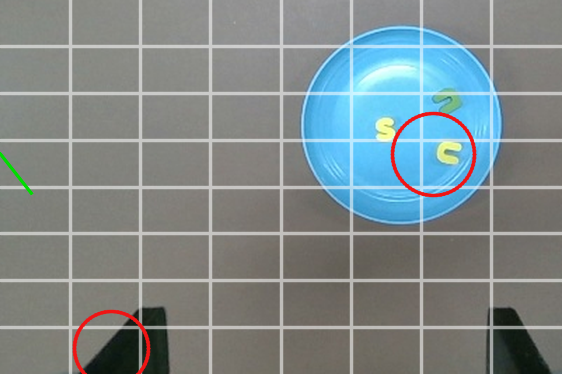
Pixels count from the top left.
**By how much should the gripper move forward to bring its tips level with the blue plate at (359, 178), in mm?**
390 millimeters

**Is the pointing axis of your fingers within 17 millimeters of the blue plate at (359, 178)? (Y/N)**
N

